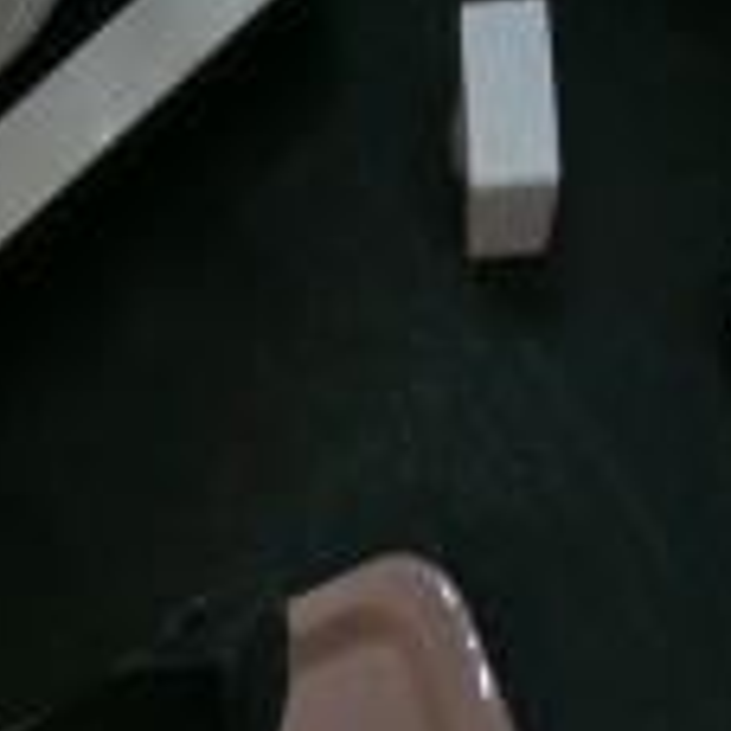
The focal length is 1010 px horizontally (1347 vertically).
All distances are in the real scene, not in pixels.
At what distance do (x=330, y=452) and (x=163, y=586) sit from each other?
1.92 inches

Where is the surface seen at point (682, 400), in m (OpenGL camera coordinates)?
(0.082, -0.007, -0.255)

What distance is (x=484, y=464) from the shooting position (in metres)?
0.256

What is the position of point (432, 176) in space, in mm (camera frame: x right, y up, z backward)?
(18, 37, -273)

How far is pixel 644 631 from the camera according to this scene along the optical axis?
0.800ft

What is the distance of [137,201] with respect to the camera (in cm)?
27.7

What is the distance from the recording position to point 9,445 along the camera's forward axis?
0.266 meters

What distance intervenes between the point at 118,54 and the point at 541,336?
11.5 centimetres

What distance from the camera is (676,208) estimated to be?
26.6 centimetres

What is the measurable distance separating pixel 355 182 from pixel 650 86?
0.082 m

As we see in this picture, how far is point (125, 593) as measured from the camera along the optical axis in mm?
256

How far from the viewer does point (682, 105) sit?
272mm

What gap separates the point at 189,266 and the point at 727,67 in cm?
15.1

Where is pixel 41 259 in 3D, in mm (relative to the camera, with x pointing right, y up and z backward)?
(-84, 20, -276)

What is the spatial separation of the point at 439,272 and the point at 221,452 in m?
0.066

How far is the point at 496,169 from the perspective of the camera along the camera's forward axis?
23.5 centimetres

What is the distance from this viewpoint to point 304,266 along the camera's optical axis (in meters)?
0.270

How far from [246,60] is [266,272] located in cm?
4.5
